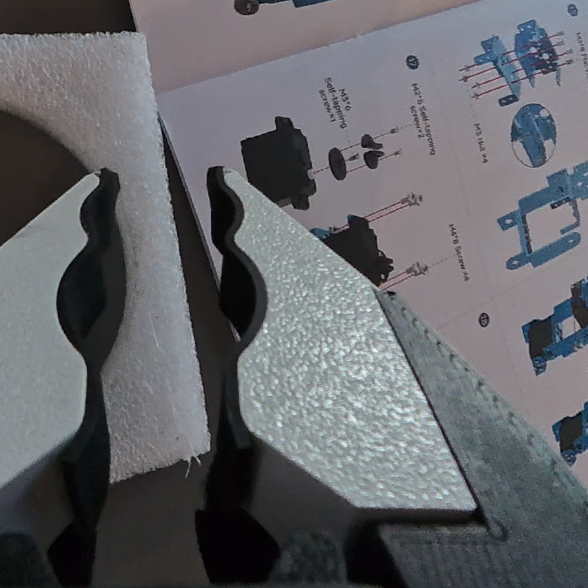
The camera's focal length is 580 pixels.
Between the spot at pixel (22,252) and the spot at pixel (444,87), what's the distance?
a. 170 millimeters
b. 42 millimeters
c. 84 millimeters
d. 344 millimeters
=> a
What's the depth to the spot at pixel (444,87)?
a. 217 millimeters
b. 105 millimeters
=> a
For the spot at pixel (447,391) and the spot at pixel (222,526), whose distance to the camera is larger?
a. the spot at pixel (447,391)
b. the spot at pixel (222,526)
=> b
